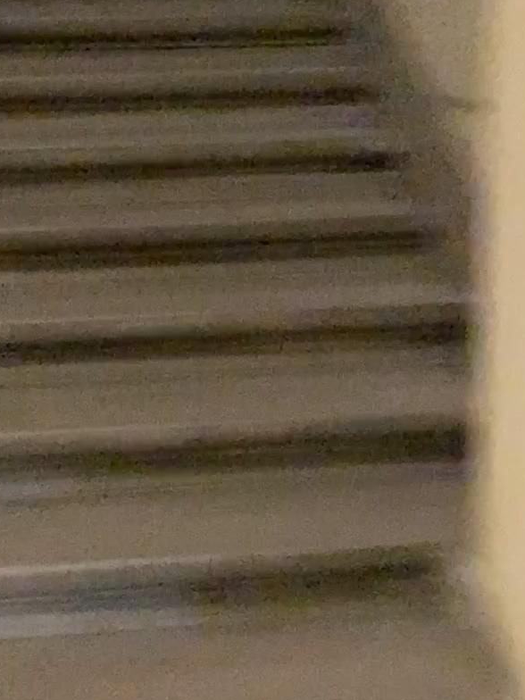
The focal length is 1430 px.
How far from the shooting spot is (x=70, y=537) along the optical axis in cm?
247

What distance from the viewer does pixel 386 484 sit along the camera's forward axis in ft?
8.28

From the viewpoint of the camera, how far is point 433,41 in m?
3.05

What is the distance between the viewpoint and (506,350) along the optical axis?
201 cm

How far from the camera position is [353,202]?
127 inches

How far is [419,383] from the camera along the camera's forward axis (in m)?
2.76
